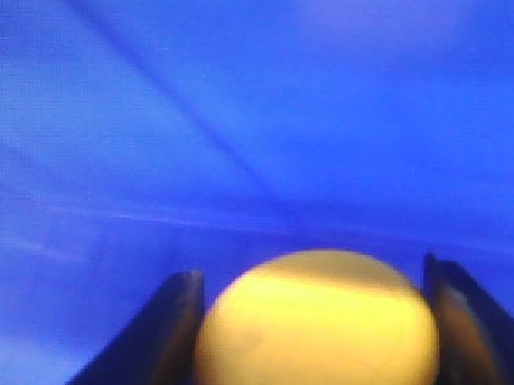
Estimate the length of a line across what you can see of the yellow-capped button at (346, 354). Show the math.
Real span ~ 3.4 cm
Edge pixels: (195, 354), (437, 354)
Span in the image = 437 - 195 = 242 px
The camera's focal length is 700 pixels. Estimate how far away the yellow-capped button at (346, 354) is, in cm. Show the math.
Depth = focal length * real span / span in the image = 700 * 3.4 / 242 = 9.8 cm
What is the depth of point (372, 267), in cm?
10.8
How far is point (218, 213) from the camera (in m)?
0.168
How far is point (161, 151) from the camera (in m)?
0.131
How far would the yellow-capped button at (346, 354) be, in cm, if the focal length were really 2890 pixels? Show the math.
Depth = focal length * real span / span in the image = 2890 * 3.4 / 242 = 40.6 cm
